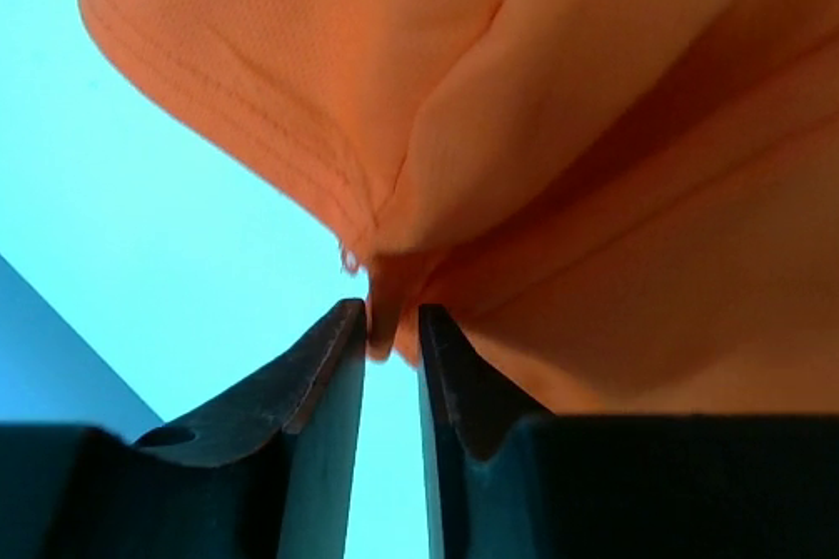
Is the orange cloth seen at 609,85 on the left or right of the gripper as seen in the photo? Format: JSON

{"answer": "right"}

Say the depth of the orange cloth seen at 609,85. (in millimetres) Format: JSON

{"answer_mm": 106}

